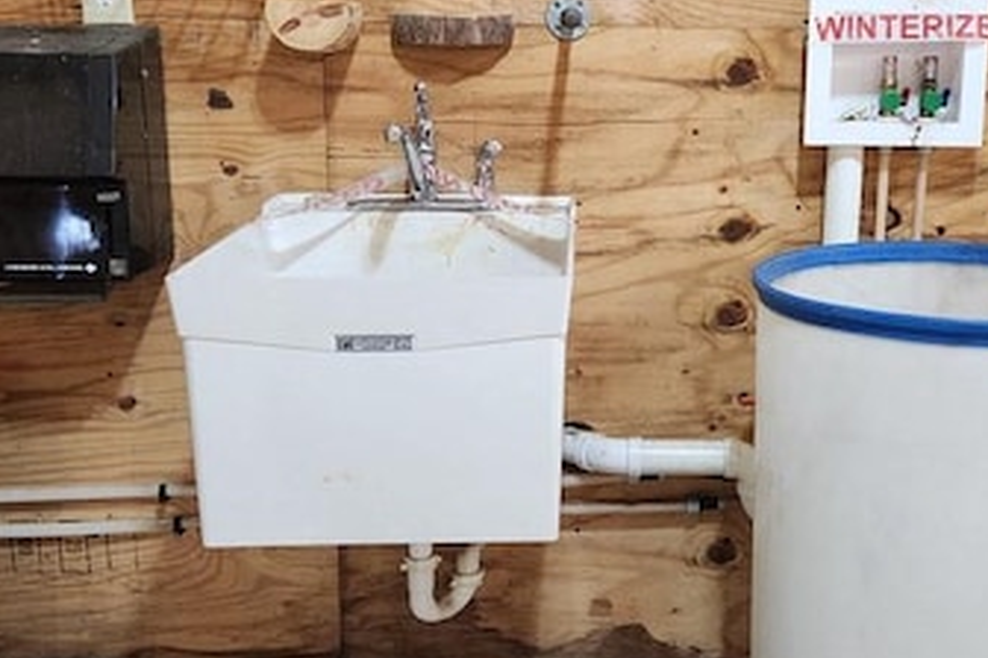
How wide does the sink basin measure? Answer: 0.50 meters
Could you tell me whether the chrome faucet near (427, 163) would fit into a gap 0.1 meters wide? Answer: no
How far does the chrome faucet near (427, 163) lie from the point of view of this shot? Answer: 2.22 meters
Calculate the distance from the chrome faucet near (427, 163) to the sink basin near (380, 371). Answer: 0.49 meters
